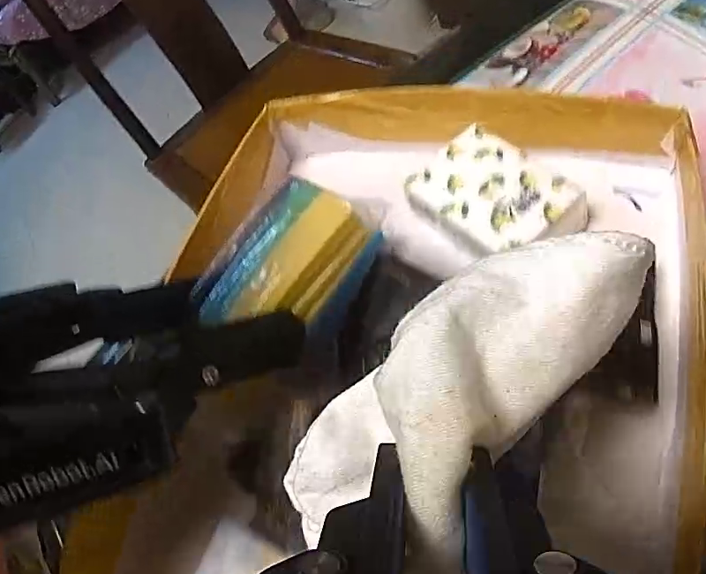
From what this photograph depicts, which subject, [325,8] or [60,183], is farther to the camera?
[60,183]

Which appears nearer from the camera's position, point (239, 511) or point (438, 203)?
point (239, 511)

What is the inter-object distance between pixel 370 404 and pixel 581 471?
111mm

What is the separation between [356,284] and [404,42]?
1885 mm

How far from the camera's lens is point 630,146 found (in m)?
0.242

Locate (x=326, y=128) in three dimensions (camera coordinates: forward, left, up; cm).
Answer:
(30.7, 1.7, 9.2)

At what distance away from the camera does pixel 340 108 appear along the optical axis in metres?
0.292

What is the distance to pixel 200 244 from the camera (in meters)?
0.270

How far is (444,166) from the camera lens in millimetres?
254

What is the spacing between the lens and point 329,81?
905 millimetres

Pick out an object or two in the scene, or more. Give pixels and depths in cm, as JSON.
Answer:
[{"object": "box", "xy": [694, 274], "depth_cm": 18.6}, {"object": "tissue pack", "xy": [495, 203], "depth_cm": 23.4}, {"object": "white cloth", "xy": [513, 327], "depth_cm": 11.3}]

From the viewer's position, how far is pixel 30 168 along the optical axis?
2612 millimetres

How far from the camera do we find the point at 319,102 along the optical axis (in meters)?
0.293

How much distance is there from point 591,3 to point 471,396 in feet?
1.159

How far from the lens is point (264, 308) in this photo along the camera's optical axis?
0.582 feet

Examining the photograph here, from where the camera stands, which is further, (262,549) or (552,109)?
(552,109)

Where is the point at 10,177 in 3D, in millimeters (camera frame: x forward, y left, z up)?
(2701, 2044, 658)
